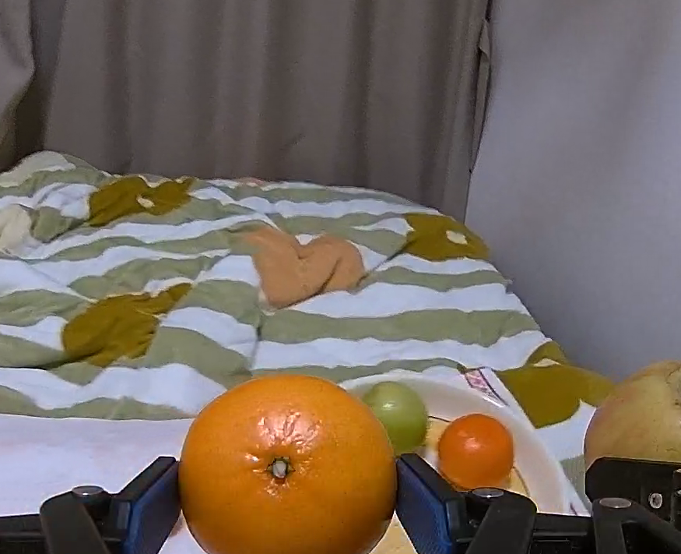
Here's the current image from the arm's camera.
<question>nearer the camera? pixel (274, 298) or the white plate near (541, 462)</question>
<answer>The white plate near (541, 462)</answer>
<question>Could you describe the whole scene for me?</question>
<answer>A gripper's dark jaws are at a big orange citrus fruit in the foreground, with more fruit on and around a pale plate just behind it. Beyond that is a bed cover with green and white stripes and mustard and tan shapes. A curtain and a plain pale surface close off the background.</answer>
<question>Is the small mandarin near (475, 452) nearer than 20 cm to the camera or not? True or false?</question>
<answer>False</answer>
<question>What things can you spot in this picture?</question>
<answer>I can see several round fruits, a pale plate, a striped bedcover, a curtain and a dark gripper.</answer>
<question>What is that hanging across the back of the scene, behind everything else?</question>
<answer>It is a plain greyish-brown curtain hanging in folds.</answer>
